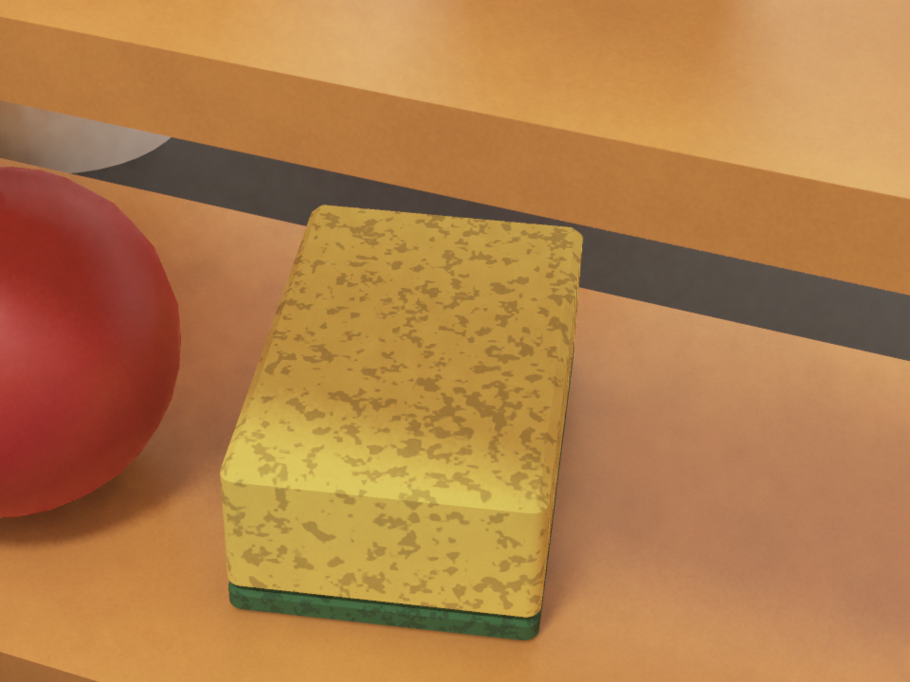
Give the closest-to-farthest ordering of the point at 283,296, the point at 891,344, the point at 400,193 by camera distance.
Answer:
1. the point at 283,296
2. the point at 891,344
3. the point at 400,193

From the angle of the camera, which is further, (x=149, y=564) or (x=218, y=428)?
(x=218, y=428)

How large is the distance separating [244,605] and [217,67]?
0.490 feet

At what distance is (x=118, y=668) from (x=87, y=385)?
2.29 inches

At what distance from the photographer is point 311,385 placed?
1.248 ft

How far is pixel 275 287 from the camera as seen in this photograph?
476 millimetres

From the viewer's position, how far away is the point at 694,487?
0.42 m

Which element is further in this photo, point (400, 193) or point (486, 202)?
point (400, 193)

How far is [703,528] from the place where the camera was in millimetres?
405

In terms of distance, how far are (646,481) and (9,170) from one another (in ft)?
0.53

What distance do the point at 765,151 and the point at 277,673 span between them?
6.76 inches

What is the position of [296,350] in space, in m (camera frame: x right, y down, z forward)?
(-0.035, 0.002, 0.390)

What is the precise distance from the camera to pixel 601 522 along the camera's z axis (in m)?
0.41

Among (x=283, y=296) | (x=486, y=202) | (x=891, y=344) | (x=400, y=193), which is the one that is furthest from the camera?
(x=400, y=193)

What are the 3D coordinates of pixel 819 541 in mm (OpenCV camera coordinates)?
(82, 45, 403)

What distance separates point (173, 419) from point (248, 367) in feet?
0.09

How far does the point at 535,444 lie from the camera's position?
0.37 meters

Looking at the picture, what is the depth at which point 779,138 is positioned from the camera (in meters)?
0.25

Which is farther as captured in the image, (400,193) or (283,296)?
(400,193)

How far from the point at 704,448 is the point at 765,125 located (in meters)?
0.18

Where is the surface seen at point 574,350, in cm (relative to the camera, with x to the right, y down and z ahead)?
(3.1, 0.3, 45.7)

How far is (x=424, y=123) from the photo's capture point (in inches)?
10.20

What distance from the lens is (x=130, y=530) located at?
0.40 m
